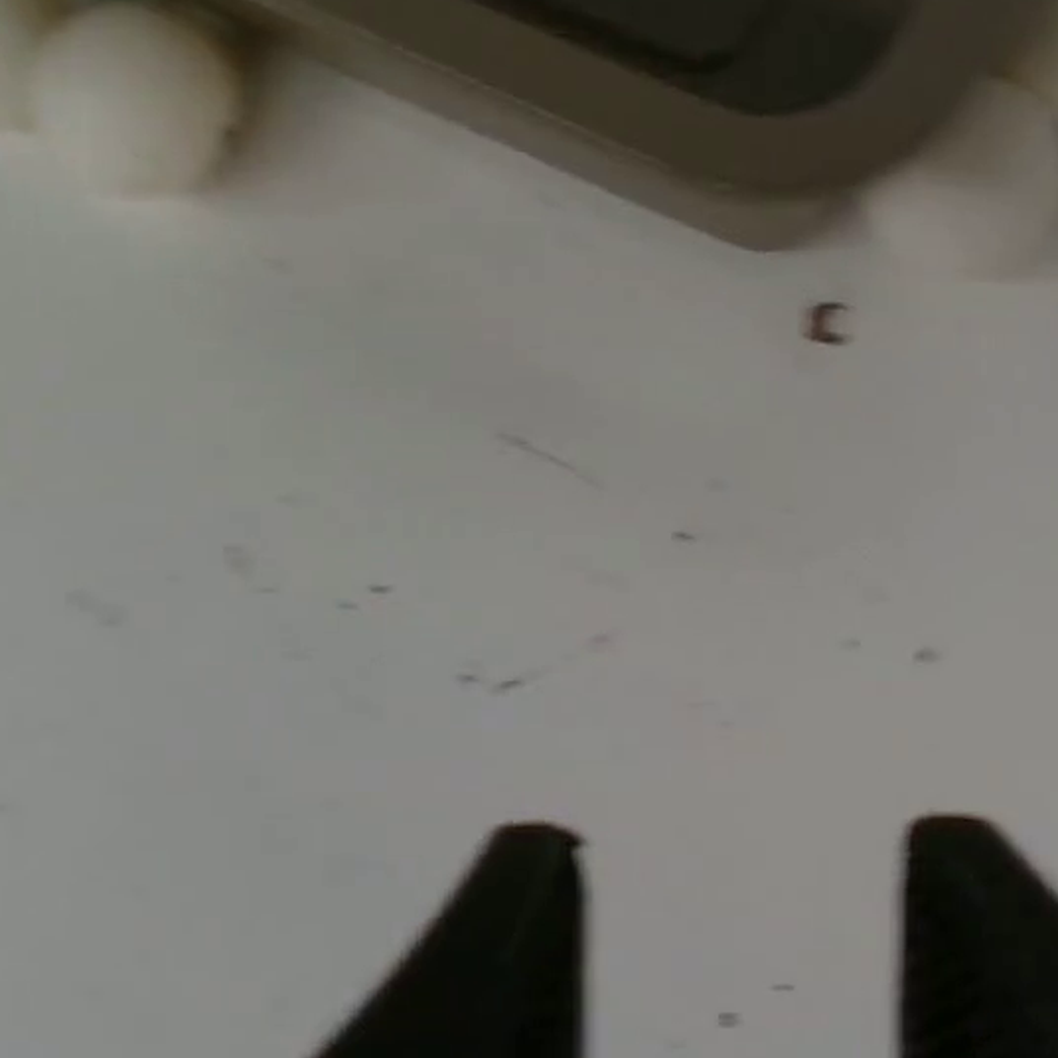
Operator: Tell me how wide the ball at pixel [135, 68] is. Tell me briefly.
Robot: 43 millimetres, roughly.
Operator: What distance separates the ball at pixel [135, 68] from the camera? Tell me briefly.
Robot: The ball at pixel [135, 68] sits about 368 millimetres away.
